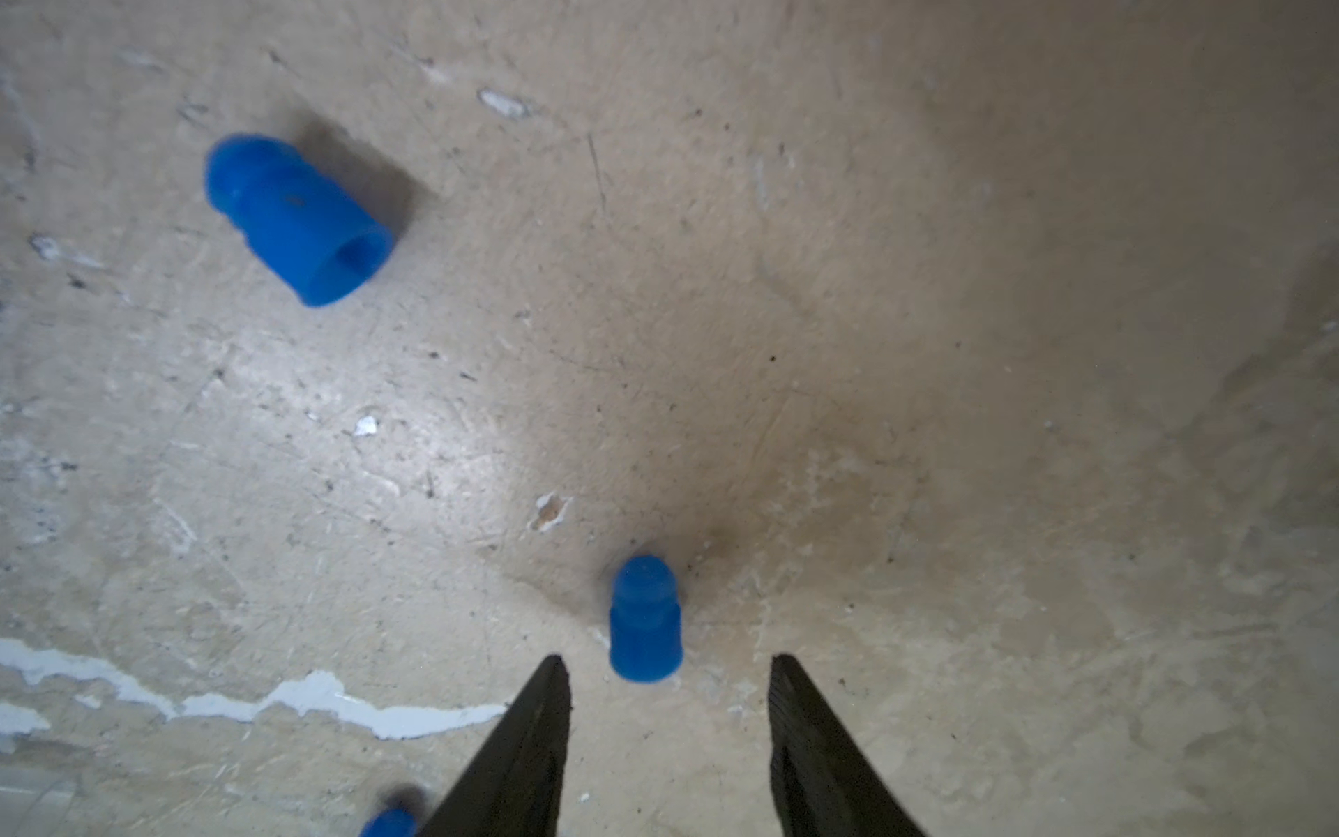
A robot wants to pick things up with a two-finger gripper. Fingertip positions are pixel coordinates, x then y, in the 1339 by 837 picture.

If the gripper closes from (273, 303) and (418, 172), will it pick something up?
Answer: Yes

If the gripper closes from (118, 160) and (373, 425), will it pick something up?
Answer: No

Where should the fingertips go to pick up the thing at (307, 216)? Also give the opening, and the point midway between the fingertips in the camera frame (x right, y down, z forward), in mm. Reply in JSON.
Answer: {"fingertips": [[244, 305], [391, 114]], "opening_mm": 39, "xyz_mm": [-56, -30, 74]}

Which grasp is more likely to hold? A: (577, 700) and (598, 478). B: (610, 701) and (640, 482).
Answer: B

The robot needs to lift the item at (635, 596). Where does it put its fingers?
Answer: [[557, 603], [726, 593]]

